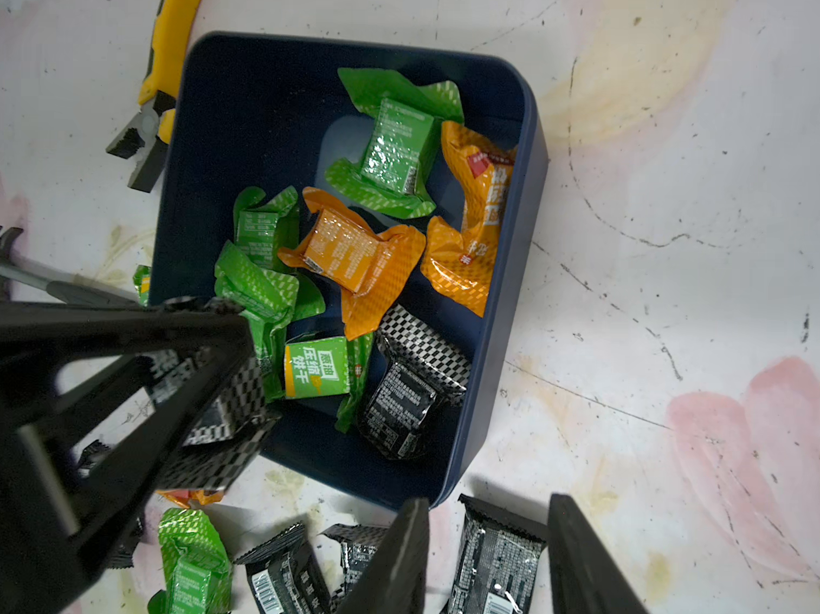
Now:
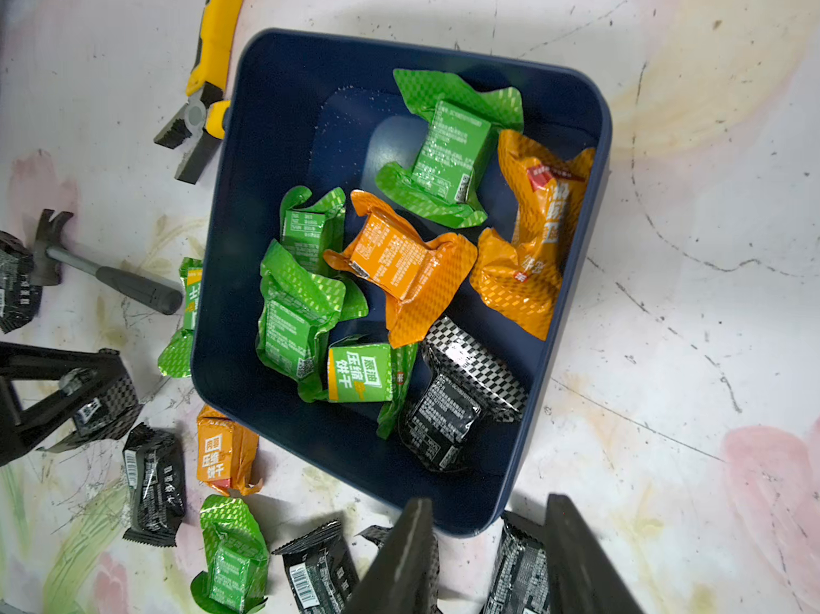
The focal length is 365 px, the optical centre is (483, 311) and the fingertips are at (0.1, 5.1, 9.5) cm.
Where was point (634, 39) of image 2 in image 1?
[565, 36]
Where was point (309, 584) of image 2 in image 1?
[273, 591]
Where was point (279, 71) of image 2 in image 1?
[227, 75]
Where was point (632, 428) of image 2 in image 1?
[583, 404]
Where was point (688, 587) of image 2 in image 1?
[645, 556]
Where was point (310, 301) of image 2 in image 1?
[265, 299]
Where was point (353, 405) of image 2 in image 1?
[311, 401]
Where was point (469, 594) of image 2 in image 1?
[436, 586]
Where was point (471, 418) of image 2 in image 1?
[427, 404]
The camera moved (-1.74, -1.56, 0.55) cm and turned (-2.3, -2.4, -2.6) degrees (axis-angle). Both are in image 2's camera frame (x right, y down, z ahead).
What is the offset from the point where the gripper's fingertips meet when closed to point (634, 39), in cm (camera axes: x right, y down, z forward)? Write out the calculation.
Match in image 1: (565, 36)
Lens distortion: small
Corrected for the turn = (565, 36) rotated by (2.3, 2.4, 2.6) degrees = (597, 14)
Parallax in x = 597 - 634 = -37 px
Pixels from centre = 597 - 483 = 114 px
Depth = (focal length · move right - pixels from centre · move ahead) / parallax = (365 · (-1.74) - 114 · 0.55) / (-37) = (-635.1 - 62.7) / (-37) = -697.8 / (-37) = 18.9 cm
Right of the camera ≈ 7.9 cm
Down from the camera ≈ -13.2 cm
Offset = (right, down, depth) - fingertips = (7.9, -13.2, 18.9) - (0.1, 5.1, 9.5) = (7.8, -18.3, 9.4) cm
Would closing now pinch that exact spot? no
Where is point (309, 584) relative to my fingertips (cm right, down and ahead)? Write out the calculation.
Match in image 1: (273, 591)
Lens distortion: small
Corrected for the turn = (273, 591) rotated by (2.3, 2.4, 2.6) degrees = (287, 554)
Parallax in y = 554 - 584 = -30 px
Pixels from centre = 554 - 311 = 243 px
Depth = (focal length · move down - pixels from centre · move ahead) / parallax = (365 · (-1.56) - 243 · 0.55) / (-30) = (-569.4 - 133.65) / (-30) = -703.05 / (-30) = 23.4 cm
Right of the camera ≈ -11.2 cm
Down from the camera ≈ 16.4 cm
Offset = (right, down, depth) - fingertips = (-11.2, 16.4, 23.4) - (0.1, 5.1, 9.5) = (-11.3, 11.3, 13.9) cm
Would closing now pinch that exact spot? no
